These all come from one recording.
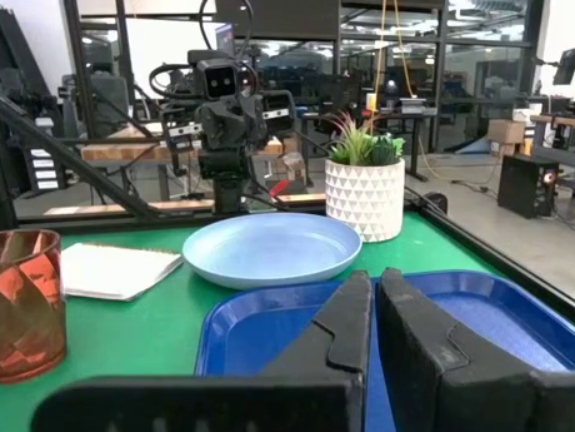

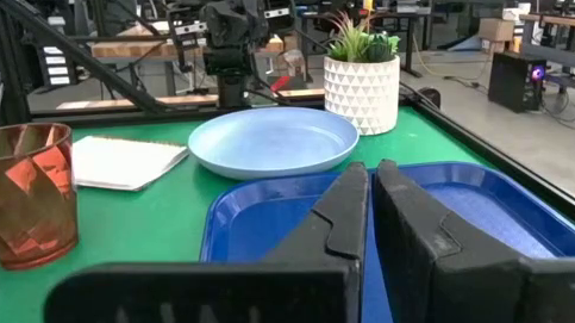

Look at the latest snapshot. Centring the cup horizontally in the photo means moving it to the right.
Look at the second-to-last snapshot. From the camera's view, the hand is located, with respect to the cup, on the right.
